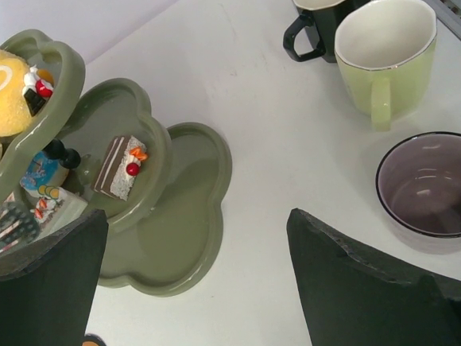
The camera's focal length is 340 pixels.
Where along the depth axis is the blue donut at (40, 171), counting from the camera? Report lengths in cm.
about 36.5 cm

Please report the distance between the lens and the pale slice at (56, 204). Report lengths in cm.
about 36.1 cm

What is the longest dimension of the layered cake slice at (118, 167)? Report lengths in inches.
about 2.6 in

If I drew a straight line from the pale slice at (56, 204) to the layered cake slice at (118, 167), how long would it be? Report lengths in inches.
about 3.3 in

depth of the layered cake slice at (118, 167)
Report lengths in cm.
about 34.1 cm

